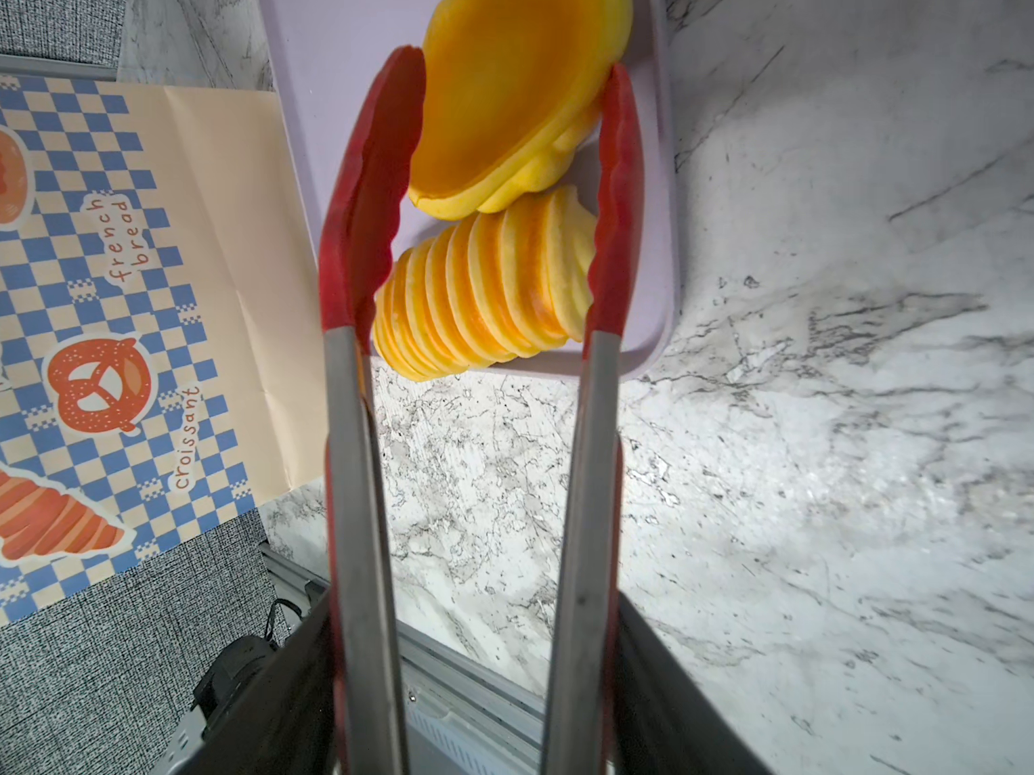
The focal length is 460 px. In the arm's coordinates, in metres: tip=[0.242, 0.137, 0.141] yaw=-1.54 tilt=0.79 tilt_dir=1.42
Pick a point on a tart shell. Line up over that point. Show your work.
Tart shell: at (514, 85)
Where the gripper would land: (701, 407)
Gap right in the picture ≈ -0.053 m
Gap up in the picture ≈ 0.107 m
Picture right, in the arm's axes = (cos(yaw), sin(yaw)) = (cos(-1.54), sin(-1.54)) = (0.031, -1.000)
Picture up, in the arm's axes = (-sin(yaw), cos(yaw)) = (1.000, 0.031)
Move = gap right · picture right + gap up · picture up = -0.053 · (0.031, -1.000) + 0.107 · (1.000, 0.031) = (0.105, 0.056) m
Goal = tip + move = (0.242, 0.137) + (0.105, 0.056) = (0.347, 0.193) m
Length of the move = √(0.105² + 0.056²) = 0.119 m
Lined up before moving (within 0.02 m)? 0.119 ≥ 0.02, so no
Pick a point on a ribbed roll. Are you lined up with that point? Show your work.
Ribbed roll: at (487, 288)
Where the gripper would land: (701, 407)
Gap right in the picture ≈ -0.071 m
Gap up in the picture ≈ 0.043 m
Picture right, in the arm's axes = (cos(yaw), sin(yaw)) = (cos(-1.54), sin(-1.54)) = (0.031, -1.000)
Picture up, in the arm's axes = (-sin(yaw), cos(yaw)) = (1.000, 0.031)
Move = gap right · picture right + gap up · picture up = -0.071 · (0.031, -1.000) + 0.043 · (1.000, 0.031) = (0.041, 0.072) m
Goal = tip + move = (0.242, 0.137) + (0.041, 0.072) = (0.283, 0.209) m
Length of the move = √(0.041² + 0.072²) = 0.083 m
Lined up (within 0.02 m)? 0.083 ≥ 0.02, so no
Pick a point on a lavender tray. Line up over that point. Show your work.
Lavender tray: at (331, 7)
Where the gripper would land: (701, 407)
Gap right in the picture ≈ -0.238 m
Gap up in the picture ≈ 0.174 m
Picture right, in the arm's axes = (cos(yaw), sin(yaw)) = (cos(-1.54), sin(-1.54)) = (0.031, -1.000)
Picture up, in the arm's axes = (-sin(yaw), cos(yaw)) = (1.000, 0.031)
Move = gap right · picture right + gap up · picture up = -0.238 · (0.031, -1.000) + 0.174 · (1.000, 0.031) = (0.167, 0.243) m
Goal = tip + move = (0.242, 0.137) + (0.167, 0.243) = (0.409, 0.380) m
Length of the move = √(0.167² + 0.243²) = 0.295 m
Lined up before moving (within 0.02 m)? 0.295 ≥ 0.02, so no
